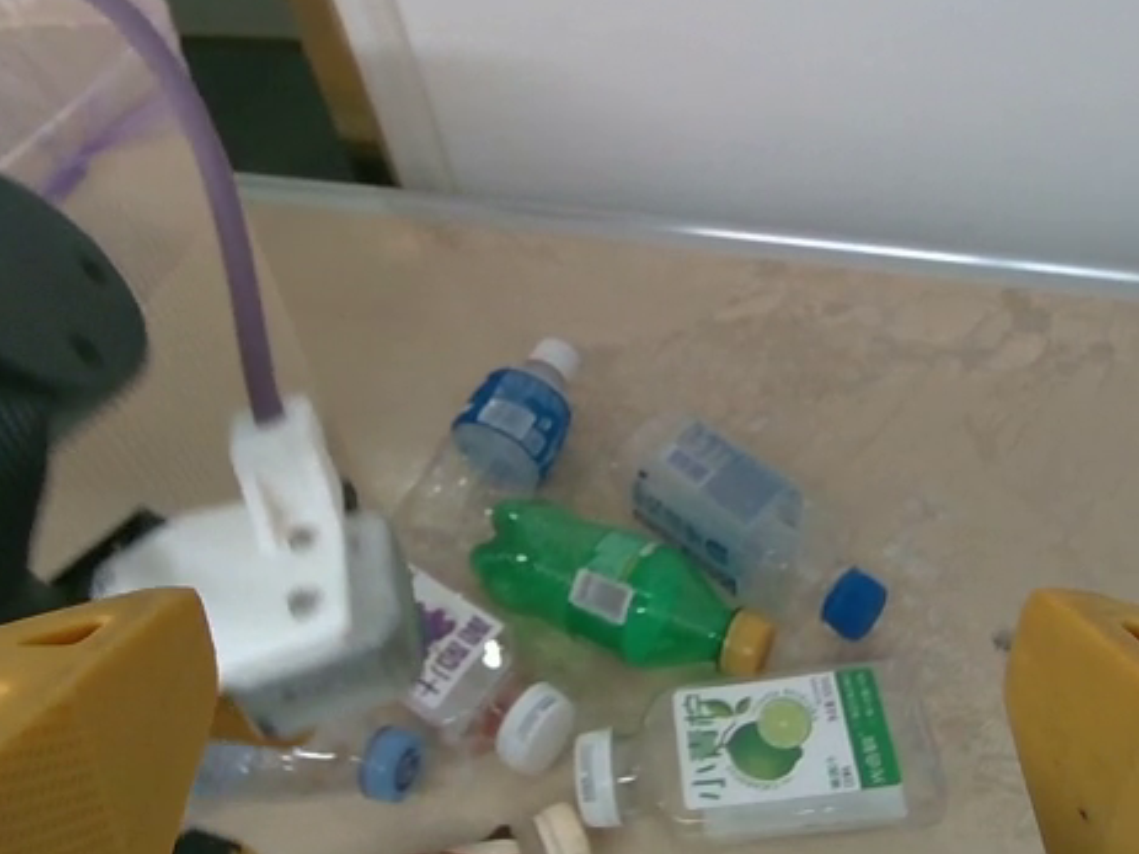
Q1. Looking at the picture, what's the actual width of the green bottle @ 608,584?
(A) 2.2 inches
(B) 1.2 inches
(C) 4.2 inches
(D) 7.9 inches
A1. A

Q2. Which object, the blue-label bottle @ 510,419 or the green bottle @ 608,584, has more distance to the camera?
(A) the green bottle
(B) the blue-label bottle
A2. B

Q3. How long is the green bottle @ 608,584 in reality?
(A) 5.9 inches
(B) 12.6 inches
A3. A

